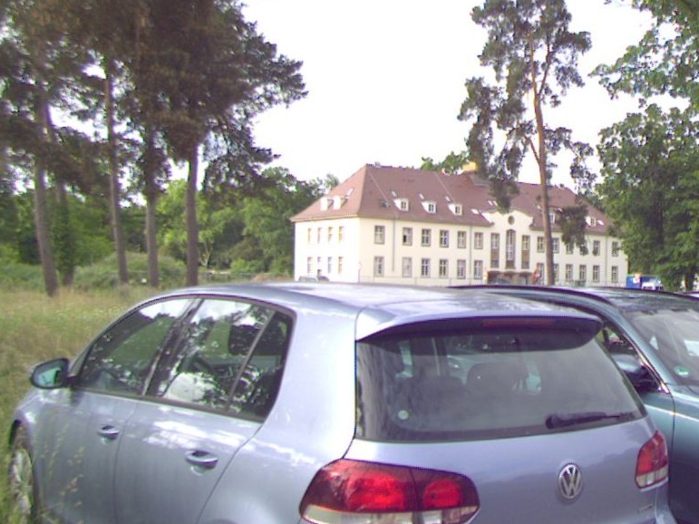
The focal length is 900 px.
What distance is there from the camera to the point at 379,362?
9.40ft

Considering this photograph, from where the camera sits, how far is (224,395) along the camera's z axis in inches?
135

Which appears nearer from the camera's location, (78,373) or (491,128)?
(78,373)

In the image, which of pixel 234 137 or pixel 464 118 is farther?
pixel 464 118

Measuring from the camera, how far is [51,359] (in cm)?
457

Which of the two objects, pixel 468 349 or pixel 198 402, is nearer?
pixel 468 349

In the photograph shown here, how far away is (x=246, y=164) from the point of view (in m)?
50.2

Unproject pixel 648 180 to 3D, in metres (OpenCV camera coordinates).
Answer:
(25.22, -6.67, 73.21)

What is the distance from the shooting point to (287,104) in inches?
1957

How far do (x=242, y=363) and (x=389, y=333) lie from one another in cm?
71

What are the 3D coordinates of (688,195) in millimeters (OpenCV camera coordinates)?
(29526, -5689, 75195)

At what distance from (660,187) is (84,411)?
74.7 meters

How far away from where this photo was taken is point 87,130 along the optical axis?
7.84 meters

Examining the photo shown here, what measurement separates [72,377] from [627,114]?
76.2 meters

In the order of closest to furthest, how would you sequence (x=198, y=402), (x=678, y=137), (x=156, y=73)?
(x=198, y=402) → (x=156, y=73) → (x=678, y=137)

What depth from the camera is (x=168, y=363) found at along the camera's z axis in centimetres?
386

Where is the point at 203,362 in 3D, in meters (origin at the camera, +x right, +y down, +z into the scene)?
(-0.56, 0.38, 3.70)

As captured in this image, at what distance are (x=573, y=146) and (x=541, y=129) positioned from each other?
8.33 feet

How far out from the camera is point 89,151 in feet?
25.6

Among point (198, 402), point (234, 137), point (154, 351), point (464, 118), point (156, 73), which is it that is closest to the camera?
point (198, 402)

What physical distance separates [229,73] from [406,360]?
6294 mm

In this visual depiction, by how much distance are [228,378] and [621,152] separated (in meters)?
75.4

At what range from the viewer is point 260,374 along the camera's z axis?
327 centimetres
